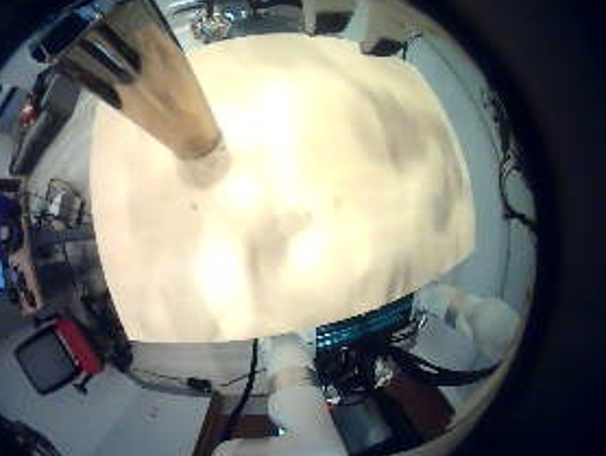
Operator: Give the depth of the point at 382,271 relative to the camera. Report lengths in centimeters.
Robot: 36.0 cm
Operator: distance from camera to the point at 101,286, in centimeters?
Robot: 62.1 cm
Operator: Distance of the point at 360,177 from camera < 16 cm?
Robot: no
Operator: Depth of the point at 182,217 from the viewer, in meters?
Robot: 0.246 m
